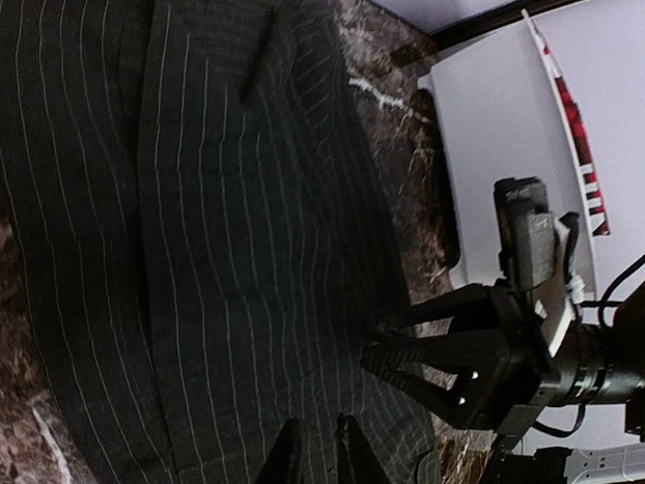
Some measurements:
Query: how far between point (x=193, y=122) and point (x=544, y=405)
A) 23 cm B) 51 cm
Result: A
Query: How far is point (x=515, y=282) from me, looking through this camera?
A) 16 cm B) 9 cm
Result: A
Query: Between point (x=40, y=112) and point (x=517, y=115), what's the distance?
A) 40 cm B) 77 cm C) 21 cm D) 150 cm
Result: A
